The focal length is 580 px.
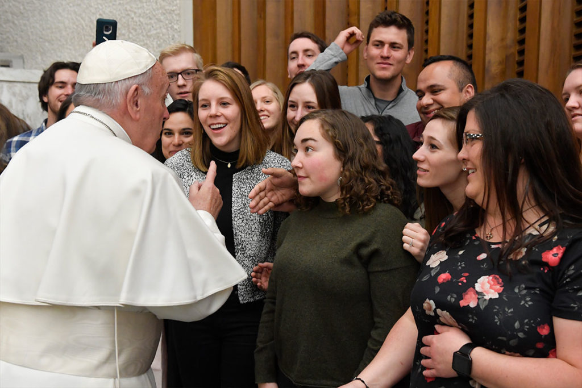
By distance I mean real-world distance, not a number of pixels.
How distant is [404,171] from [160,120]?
108 centimetres

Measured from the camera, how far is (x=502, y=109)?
4.95 feet

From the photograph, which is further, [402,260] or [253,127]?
[253,127]

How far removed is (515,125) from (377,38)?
202 centimetres

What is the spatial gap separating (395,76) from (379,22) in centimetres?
34

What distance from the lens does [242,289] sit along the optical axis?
2.43 meters

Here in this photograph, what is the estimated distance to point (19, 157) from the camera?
1746 mm

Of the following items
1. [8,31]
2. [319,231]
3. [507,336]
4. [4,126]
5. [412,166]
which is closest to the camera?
[507,336]

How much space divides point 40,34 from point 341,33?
2.95 meters

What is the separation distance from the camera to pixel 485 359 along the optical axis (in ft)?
4.68

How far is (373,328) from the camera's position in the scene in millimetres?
2012

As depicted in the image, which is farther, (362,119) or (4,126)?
(4,126)

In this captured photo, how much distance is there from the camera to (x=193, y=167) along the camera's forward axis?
2664 mm

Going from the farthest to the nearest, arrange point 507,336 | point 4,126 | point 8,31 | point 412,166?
1. point 8,31
2. point 4,126
3. point 412,166
4. point 507,336

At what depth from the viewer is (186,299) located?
1.68 m

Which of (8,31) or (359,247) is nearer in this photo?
(359,247)

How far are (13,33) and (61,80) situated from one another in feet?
6.00

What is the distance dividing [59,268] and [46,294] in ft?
0.25

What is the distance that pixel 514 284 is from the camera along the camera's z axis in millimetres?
1432

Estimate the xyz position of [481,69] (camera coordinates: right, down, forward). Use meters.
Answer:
(1.27, -0.83, 3.89)

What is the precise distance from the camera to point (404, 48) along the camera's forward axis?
3.39 metres

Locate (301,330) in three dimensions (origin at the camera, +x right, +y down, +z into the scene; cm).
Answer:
(4, 48, 204)

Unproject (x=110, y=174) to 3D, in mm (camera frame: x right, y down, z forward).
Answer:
(-525, -58, 1695)
